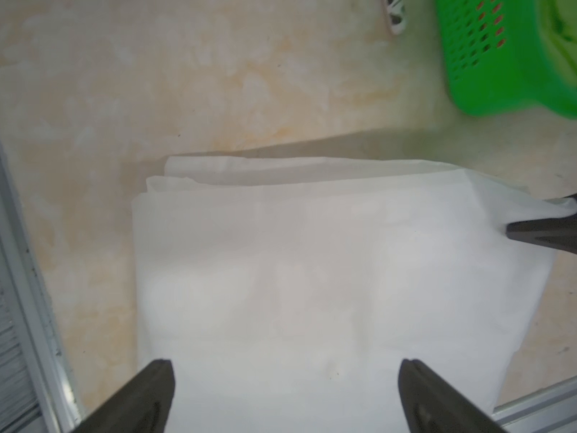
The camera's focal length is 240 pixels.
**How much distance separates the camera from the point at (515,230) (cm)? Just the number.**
16.4

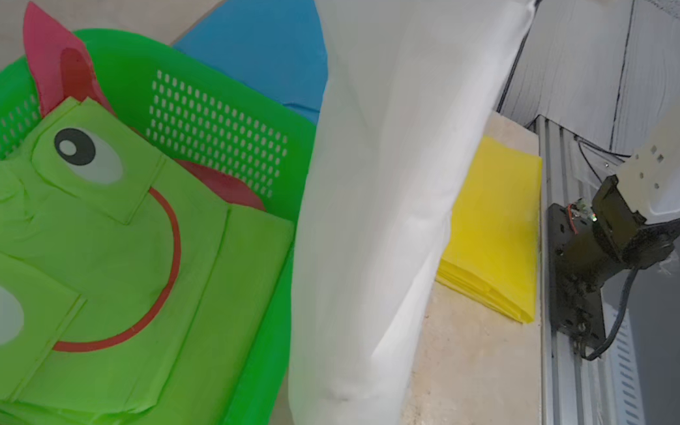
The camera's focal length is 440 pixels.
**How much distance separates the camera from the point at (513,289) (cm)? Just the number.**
48.4

